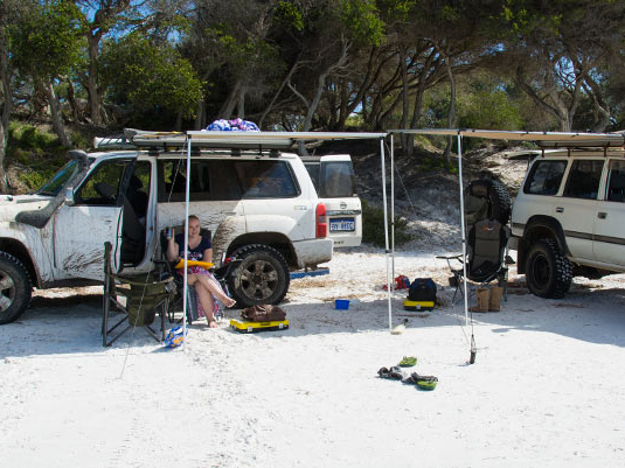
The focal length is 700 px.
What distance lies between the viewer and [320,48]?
65.0ft

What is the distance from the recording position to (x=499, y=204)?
9572 mm

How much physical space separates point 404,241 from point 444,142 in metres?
11.9

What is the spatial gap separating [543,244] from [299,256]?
354cm

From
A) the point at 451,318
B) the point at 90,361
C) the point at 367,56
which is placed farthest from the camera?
the point at 367,56

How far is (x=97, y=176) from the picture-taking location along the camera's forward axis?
27.3ft

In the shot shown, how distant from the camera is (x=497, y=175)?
21.0 metres

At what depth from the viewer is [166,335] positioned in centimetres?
740

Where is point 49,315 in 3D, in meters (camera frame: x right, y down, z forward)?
(-3.09, 0.97, 8.63)

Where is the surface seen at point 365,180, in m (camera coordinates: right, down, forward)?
(1.57, -1.59, 20.88)

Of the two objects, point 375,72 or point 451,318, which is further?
point 375,72

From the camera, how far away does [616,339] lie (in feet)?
23.8

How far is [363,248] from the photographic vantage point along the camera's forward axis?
15.1m

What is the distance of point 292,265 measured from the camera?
8.89 metres

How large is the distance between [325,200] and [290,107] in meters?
16.2

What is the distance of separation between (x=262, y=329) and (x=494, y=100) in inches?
993

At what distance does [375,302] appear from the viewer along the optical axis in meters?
9.41

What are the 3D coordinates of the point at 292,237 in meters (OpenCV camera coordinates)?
(-0.24, 0.04, 8.73)

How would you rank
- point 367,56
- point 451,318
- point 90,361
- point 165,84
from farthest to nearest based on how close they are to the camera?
point 367,56
point 165,84
point 451,318
point 90,361

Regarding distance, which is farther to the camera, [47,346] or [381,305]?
[381,305]

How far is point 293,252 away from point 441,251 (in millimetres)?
7210

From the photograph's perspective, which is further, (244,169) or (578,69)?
(578,69)

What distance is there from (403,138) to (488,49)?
167 inches
